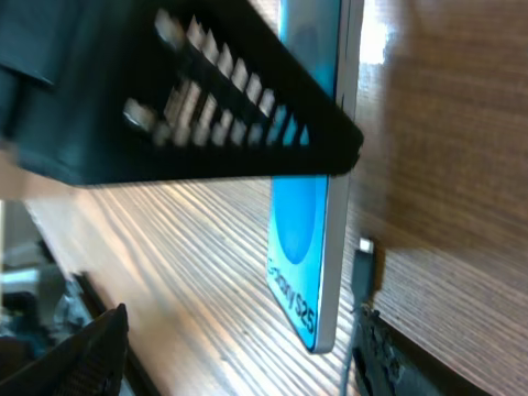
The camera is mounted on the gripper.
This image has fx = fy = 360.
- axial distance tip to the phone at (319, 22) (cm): 7.9
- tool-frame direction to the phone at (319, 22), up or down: up
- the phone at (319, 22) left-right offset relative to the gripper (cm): right by 2.9
